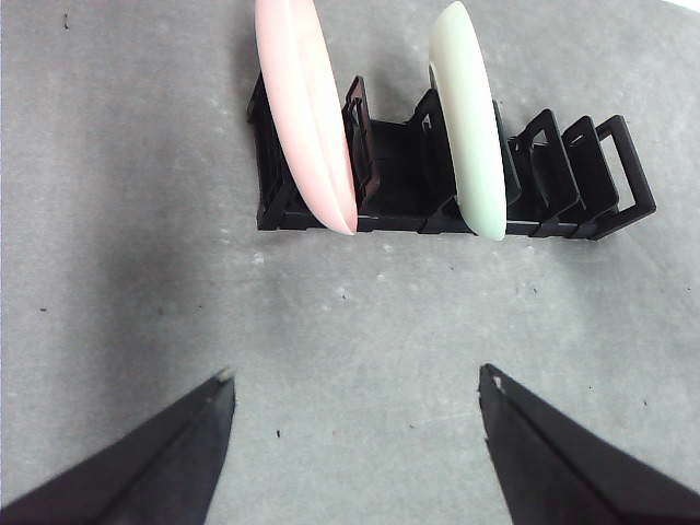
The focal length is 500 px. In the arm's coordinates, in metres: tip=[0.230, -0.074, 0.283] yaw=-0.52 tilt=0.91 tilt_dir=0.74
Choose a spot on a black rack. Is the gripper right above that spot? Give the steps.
Black rack: pixel (560, 185)
Where the gripper would land: (218, 477)
Error right in the picture ≈ 0.291 m
Error up in the picture ≈ 0.273 m
Picture right, in the arm's axes = (cos(yaw), sin(yaw)) = (cos(-0.52), sin(-0.52)) = (0.868, -0.497)
Picture up, in the arm's axes = (-sin(yaw), cos(yaw)) = (0.497, 0.868)
Move = error right · picture right + error up · picture up = 0.291 · (0.868, -0.497) + 0.273 · (0.497, 0.868) = (0.388, 0.092) m
Target = tip + move = (0.230, -0.074) + (0.388, 0.092) = (0.618, 0.018) m
Distance to move = √(0.388² + 0.092²) = 0.399 m
Lined up (within 0.02 m)? 0.399 ≥ 0.02, so no
